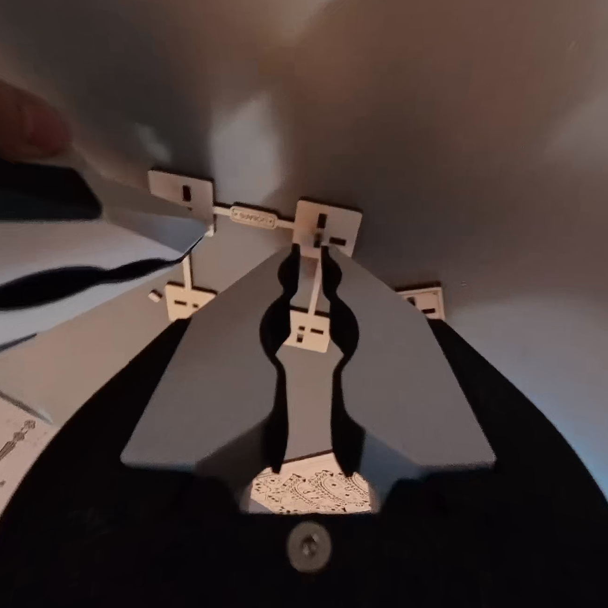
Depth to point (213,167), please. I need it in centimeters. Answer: Roughly 14.2 cm from the viewpoint.
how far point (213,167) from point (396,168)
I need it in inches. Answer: 2.7 in or so.
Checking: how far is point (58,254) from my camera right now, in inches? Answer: It's about 3.7 in away.
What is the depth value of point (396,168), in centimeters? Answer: Roughly 13.1 cm.
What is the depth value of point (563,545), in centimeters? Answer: The camera is 5.5 cm from point (563,545).
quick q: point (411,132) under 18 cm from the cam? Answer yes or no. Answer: Yes.
